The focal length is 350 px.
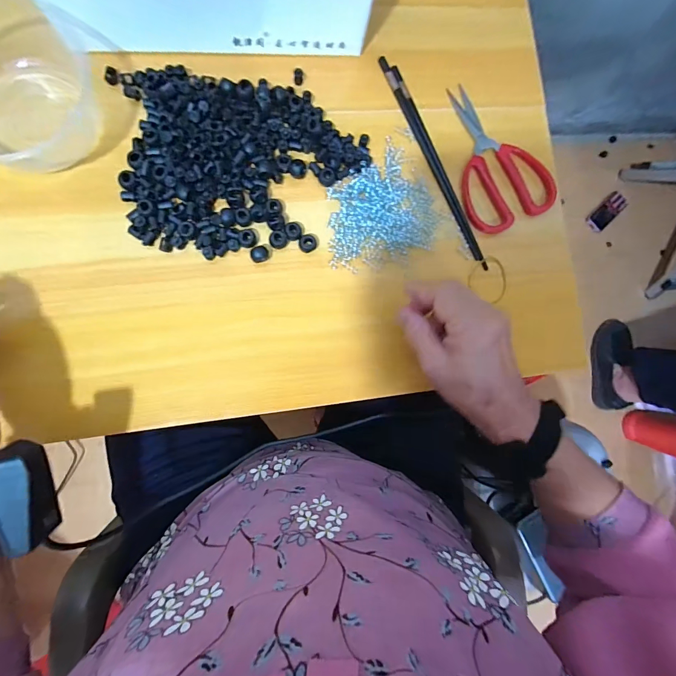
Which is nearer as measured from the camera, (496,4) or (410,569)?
(410,569)

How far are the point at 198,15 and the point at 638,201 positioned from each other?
1152 millimetres

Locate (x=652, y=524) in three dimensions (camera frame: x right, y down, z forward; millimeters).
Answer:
(238, 141, 262)

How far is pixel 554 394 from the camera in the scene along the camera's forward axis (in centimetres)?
92.3

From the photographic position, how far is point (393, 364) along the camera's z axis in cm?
33.9

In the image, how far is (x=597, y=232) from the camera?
3.251 feet

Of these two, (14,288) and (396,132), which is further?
(396,132)

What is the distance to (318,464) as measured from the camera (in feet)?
1.16

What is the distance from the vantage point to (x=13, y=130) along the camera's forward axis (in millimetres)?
323

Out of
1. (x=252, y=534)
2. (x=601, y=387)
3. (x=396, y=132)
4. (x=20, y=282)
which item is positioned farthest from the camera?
(x=601, y=387)

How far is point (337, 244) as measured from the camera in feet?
1.14

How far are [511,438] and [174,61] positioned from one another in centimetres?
46.1

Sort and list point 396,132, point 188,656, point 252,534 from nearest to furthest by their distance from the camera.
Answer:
point 188,656
point 252,534
point 396,132

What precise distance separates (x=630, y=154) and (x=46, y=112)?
136.4 cm

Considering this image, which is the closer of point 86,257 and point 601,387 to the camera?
point 86,257

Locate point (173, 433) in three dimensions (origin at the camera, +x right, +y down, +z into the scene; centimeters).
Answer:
(-18.6, 10.8, 39.4)

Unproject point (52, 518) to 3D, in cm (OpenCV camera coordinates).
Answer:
(-20.2, 12.8, 24.7)

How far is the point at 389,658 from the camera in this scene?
176 mm

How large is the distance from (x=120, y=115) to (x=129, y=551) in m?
0.44

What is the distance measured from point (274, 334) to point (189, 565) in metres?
0.20

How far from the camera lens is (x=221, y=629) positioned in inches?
7.74

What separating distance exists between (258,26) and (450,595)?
494 mm

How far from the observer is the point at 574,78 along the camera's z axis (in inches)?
31.18
